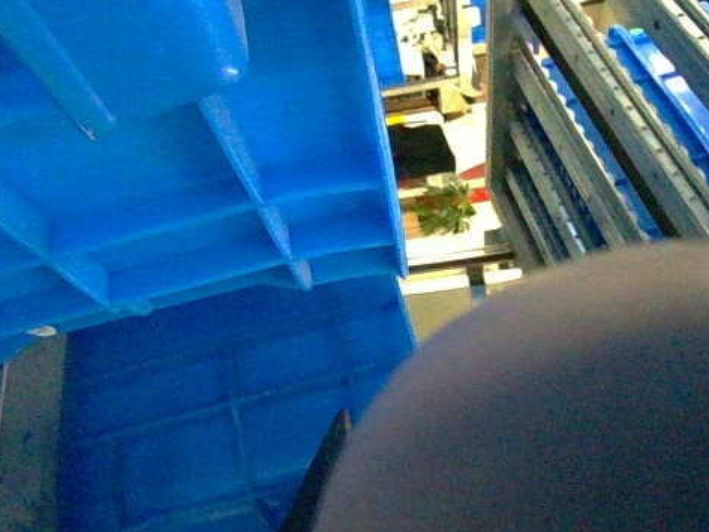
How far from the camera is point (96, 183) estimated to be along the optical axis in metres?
0.119

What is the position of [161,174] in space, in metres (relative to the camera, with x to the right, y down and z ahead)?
(-0.040, -0.019, 0.125)

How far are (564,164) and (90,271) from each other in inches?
34.79

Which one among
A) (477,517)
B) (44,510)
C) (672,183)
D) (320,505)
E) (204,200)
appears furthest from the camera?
(672,183)

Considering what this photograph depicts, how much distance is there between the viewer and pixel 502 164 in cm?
108.5

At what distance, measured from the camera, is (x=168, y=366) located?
270mm

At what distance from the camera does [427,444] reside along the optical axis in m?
0.063

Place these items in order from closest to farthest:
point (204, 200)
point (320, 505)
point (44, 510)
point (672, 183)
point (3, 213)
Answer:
point (320, 505) < point (3, 213) < point (204, 200) < point (44, 510) < point (672, 183)

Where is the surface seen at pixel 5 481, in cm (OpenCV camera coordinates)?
(-12.4, 7.7, 20.8)

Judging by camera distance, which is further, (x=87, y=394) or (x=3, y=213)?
(x=87, y=394)

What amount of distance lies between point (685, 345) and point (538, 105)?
38.02 inches

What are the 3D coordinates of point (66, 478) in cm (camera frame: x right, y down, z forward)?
(-12.2, 9.1, 25.0)

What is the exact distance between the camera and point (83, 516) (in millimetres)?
243

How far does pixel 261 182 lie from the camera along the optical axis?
0.426 feet

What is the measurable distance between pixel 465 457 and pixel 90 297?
115 mm

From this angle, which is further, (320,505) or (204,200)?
(204,200)

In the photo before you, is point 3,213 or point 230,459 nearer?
point 3,213

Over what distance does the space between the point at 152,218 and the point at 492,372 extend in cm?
8.6

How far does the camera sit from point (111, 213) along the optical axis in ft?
0.395

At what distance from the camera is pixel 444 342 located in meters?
0.072

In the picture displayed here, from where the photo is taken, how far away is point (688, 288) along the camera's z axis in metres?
0.062

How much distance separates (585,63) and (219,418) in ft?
2.294
